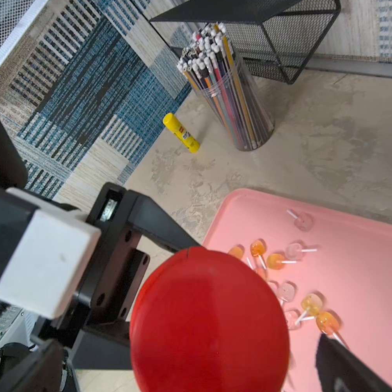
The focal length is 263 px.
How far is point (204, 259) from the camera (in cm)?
11.5
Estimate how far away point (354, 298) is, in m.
0.298
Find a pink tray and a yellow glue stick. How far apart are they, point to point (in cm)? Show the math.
Pink tray: pixel (388, 260), depth ≈ 29.6 cm
Yellow glue stick: pixel (181, 133), depth ≈ 54.5 cm
Offset in the image plane ≈ 31.3 cm
Depth offset = 54.5 − 29.6 = 24.9 cm
Distance = √(offset in the image plane² + depth offset²) = √(31.3² + 24.9²) = 40.0 cm
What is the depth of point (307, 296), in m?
0.327
